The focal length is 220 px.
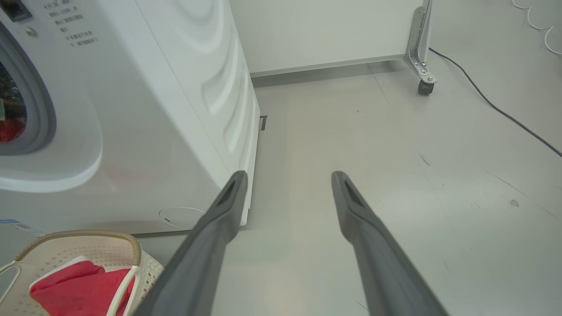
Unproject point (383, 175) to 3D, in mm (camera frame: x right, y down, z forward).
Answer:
(249, 46, 514)

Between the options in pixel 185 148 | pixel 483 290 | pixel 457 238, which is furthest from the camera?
pixel 457 238

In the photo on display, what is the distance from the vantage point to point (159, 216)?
1.326 feet

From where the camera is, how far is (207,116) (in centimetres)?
32.1

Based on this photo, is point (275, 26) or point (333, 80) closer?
point (275, 26)

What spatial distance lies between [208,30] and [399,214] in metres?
0.503

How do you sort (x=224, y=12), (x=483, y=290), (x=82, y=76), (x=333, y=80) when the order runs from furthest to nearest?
(x=333, y=80), (x=224, y=12), (x=483, y=290), (x=82, y=76)

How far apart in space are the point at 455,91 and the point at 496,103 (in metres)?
0.117

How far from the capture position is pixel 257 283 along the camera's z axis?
1.291 feet

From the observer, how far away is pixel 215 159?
335 millimetres

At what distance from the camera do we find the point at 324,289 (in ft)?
1.221

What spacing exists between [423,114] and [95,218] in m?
0.855

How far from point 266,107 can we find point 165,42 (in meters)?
0.554

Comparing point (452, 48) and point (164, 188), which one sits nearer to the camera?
point (164, 188)

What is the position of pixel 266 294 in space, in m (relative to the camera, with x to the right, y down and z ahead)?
(-0.021, 0.246, 0.380)

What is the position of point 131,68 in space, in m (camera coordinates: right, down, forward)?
(-0.134, -0.080, 0.194)

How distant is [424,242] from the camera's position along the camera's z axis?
1.314ft

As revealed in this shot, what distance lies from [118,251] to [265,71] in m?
0.695

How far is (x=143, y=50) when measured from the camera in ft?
0.654

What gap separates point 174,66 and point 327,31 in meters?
0.604

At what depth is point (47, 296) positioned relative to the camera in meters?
0.317

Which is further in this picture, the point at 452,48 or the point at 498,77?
the point at 452,48

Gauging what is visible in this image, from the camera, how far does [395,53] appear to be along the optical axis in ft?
2.449
